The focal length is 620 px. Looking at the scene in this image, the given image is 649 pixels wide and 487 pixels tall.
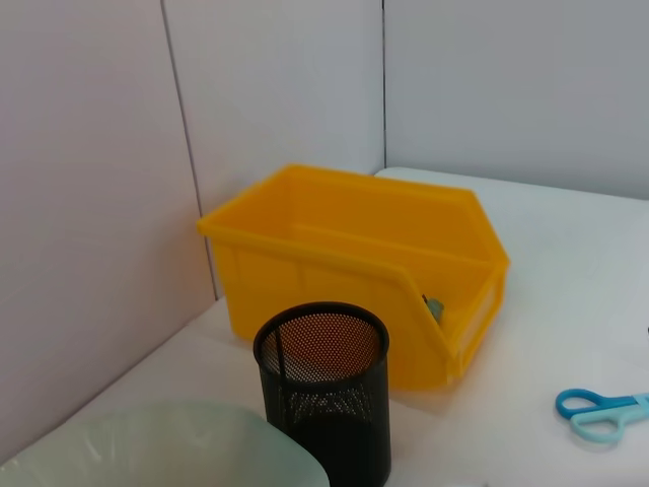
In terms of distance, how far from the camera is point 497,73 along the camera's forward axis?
794mm

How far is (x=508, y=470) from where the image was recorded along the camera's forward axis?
0.41 metres

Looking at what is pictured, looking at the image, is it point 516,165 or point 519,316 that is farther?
point 516,165

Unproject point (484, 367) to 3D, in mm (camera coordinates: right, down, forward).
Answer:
(134, 97, 497)

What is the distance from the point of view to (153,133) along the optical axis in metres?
0.50

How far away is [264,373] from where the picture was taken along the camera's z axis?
363 mm

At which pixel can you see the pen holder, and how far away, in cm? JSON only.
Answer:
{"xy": [325, 397], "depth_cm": 34.7}

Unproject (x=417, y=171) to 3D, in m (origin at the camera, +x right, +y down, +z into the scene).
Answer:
(0.144, -0.107, 0.887)

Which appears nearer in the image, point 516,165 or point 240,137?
point 240,137

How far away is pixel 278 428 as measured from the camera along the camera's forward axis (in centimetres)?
37.6

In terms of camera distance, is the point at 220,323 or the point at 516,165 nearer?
the point at 220,323

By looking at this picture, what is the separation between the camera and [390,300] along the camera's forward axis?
42.9cm

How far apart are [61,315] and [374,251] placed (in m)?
0.27

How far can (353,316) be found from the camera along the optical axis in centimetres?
40.6

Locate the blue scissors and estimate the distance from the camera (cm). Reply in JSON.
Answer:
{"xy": [598, 411], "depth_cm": 43.5}

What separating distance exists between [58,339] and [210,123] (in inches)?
8.97

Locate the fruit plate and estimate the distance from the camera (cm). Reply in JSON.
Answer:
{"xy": [173, 446], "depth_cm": 39.5}

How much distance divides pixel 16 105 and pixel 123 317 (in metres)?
0.19

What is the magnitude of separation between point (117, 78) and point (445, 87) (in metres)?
0.50

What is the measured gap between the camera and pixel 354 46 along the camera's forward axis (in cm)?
77.9
